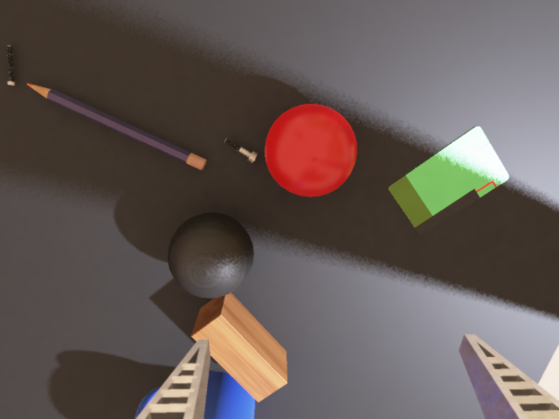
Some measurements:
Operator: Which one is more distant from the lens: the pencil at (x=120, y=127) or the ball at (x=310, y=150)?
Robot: The pencil.
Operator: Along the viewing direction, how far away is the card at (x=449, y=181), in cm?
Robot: 34.0 cm.
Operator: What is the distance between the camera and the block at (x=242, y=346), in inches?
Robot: 13.2 in.
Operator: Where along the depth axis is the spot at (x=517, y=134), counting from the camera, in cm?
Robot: 33.0 cm.
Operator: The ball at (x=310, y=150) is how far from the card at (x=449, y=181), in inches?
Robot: 5.6 in.
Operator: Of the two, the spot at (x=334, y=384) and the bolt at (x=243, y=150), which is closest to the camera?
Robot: The bolt at (x=243, y=150).
